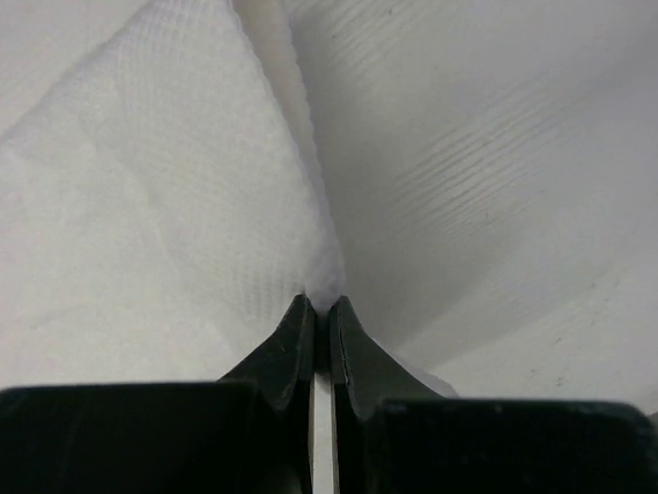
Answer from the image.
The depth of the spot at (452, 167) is 21.2cm.
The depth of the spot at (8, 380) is 28.3cm.
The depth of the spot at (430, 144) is 21.0cm.
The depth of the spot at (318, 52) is 20.3cm.
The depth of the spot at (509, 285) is 22.8cm.
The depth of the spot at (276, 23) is 19.8cm.
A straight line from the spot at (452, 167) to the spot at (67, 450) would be 20.3cm long.
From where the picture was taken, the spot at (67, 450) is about 3.1cm away.
